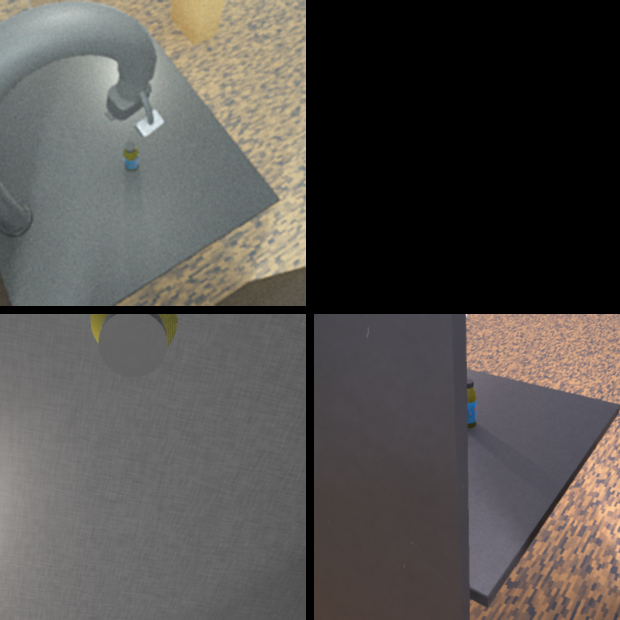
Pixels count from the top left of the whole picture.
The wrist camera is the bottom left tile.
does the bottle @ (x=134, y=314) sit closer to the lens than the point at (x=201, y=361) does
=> yes
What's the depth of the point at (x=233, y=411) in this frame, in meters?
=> ~0.347 m
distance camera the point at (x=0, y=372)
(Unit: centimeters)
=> ~32.4 cm
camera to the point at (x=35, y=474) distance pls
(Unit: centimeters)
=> ~37.5 cm
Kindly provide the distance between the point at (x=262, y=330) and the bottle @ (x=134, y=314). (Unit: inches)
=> ~6.2 in
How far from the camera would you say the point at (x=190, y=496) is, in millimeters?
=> ~392 mm
